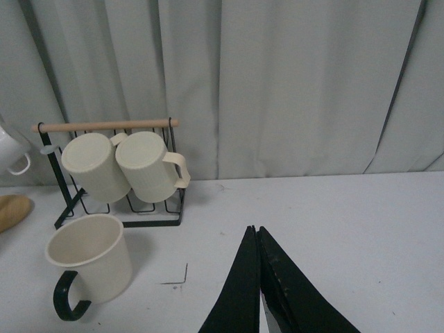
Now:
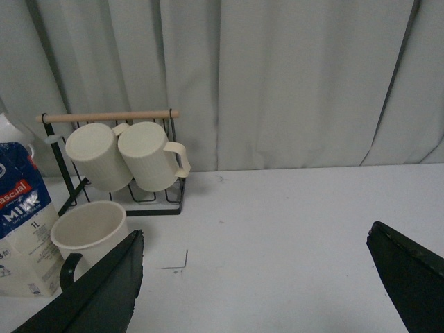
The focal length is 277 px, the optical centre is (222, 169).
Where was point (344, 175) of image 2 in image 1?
[347, 184]
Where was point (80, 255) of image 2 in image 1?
[75, 273]
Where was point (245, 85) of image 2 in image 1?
[247, 93]
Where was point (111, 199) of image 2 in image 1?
[109, 210]
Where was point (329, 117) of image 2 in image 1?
[332, 125]
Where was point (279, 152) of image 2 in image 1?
[281, 161]
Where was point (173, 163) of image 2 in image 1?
[172, 173]
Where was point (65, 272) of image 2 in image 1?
[59, 291]
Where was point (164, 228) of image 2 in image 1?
[163, 240]
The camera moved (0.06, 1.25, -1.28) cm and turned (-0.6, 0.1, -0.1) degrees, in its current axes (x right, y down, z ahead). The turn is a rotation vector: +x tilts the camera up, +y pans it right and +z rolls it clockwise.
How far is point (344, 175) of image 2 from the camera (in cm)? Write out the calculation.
Same point in image 1: (347, 184)
Lens distortion: small
Corrected for the turn = (347, 184) rotated by (0.6, -0.1, 0.1) degrees = (346, 181)
Disparity in y = 181 - 175 = 6 px, too small to triangulate
Depth by eye ≈ 62.0 cm
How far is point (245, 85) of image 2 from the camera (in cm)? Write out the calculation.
Same point in image 1: (247, 93)
Lens distortion: small
Corrected for the turn = (247, 93) rotated by (0.6, -0.1, 0.1) degrees = (247, 90)
Disparity in y = 90 - 85 = 5 px, too small to triangulate
Depth by eye ≈ 50.0 cm
